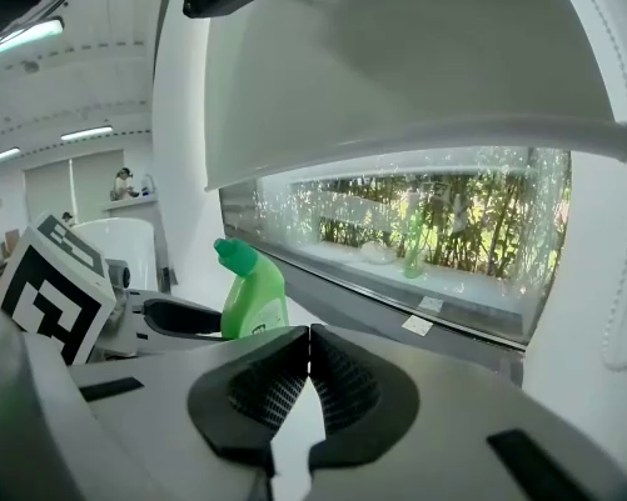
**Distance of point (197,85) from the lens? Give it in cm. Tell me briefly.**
From the lens, point (197,85) is about 45.1 cm away.

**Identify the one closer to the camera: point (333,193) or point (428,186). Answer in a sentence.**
When point (333,193) and point (428,186) are compared by distance to the camera, the closer is point (428,186).

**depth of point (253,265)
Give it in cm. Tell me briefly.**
From the lens, point (253,265) is about 17.8 cm away.

